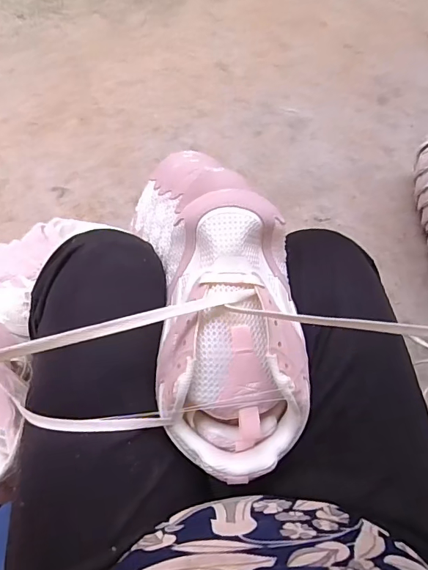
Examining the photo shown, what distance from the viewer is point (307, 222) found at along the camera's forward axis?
89.7 centimetres

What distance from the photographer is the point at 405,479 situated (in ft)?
1.119

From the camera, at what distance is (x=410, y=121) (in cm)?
100.4

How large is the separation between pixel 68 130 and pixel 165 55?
31.5 cm

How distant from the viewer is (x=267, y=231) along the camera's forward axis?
364mm

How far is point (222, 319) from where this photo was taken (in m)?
0.326

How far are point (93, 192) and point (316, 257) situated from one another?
637mm

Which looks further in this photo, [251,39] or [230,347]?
[251,39]

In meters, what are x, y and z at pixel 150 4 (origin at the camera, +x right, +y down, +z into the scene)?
(-0.163, -0.722, 1.127)

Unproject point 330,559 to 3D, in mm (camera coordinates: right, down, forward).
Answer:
(71, 167, 267)

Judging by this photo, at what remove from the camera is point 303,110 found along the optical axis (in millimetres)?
984

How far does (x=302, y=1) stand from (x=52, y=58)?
628 millimetres

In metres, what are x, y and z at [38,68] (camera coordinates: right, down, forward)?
(-0.408, -0.503, 1.017)

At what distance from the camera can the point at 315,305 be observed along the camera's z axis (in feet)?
1.255

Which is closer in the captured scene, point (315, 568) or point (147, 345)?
point (315, 568)

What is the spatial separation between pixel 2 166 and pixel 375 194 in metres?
0.780

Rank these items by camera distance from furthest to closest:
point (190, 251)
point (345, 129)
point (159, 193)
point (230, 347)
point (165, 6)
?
point (165, 6) → point (345, 129) → point (159, 193) → point (190, 251) → point (230, 347)

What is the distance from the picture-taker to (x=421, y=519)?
0.338m

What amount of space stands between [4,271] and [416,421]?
54.8 centimetres

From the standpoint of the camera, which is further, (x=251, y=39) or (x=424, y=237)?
(x=251, y=39)

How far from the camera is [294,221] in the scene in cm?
90.4

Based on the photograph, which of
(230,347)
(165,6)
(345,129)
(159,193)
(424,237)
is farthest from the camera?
(165,6)

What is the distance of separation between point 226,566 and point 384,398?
0.591 ft
